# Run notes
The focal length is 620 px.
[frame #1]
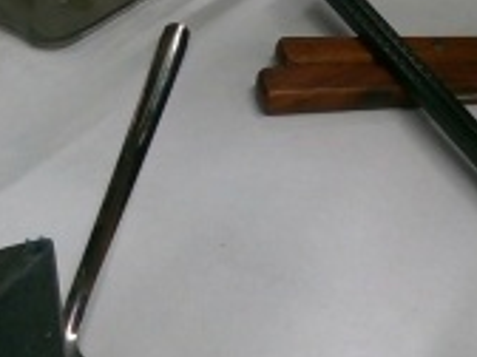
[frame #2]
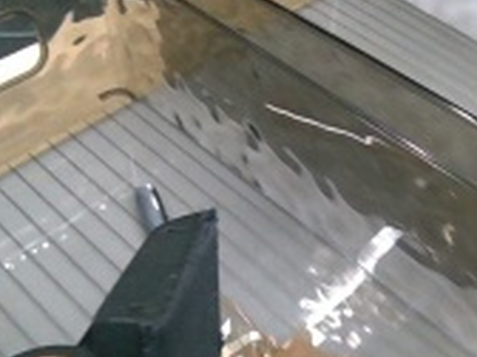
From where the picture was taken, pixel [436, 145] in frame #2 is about 205 millimeters away.
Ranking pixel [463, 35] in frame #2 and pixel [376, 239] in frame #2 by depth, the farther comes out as pixel [463, 35] in frame #2.
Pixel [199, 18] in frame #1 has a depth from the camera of 251 millimeters.
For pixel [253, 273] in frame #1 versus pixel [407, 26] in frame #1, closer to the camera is pixel [253, 273] in frame #1.
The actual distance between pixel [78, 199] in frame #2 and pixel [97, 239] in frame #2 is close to 24 millimeters.
